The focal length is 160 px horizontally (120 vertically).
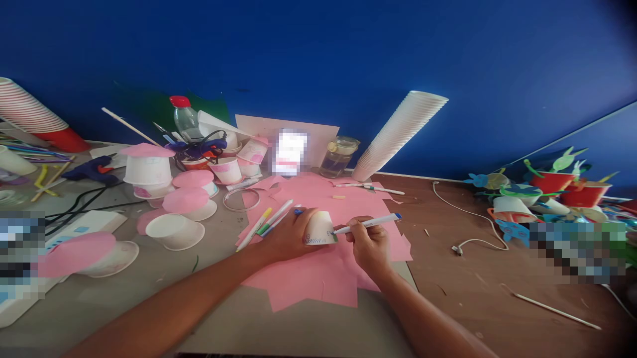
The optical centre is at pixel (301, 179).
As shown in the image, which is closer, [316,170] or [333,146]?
[333,146]

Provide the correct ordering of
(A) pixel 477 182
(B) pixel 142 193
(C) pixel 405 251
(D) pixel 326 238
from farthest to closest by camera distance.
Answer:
(A) pixel 477 182, (C) pixel 405 251, (B) pixel 142 193, (D) pixel 326 238

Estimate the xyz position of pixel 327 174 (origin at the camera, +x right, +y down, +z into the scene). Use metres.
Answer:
(0.082, -0.020, 0.492)

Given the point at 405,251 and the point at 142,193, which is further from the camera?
the point at 405,251

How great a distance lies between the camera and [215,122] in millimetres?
356

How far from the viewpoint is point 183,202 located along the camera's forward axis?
0.951 ft

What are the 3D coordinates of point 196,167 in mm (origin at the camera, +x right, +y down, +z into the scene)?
(-246, -35, 373)

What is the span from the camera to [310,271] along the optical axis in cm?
28.3

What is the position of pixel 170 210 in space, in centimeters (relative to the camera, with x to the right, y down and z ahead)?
(-23.3, 7.4, 28.3)

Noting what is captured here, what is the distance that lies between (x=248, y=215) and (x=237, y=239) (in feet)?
0.222

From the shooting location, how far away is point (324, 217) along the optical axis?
305 millimetres

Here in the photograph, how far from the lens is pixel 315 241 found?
0.274 meters

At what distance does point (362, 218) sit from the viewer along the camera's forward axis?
271 mm

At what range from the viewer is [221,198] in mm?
386

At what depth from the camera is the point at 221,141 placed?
0.336 m

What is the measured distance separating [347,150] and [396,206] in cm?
24.7

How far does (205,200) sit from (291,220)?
17.1cm

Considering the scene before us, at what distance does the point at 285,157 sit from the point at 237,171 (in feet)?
0.482

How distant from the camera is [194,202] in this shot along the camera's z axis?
29.2 centimetres

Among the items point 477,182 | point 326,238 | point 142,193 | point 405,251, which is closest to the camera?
point 326,238

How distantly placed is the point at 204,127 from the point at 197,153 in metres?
0.085

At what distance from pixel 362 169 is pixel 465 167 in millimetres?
336

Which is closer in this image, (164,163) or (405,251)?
(164,163)
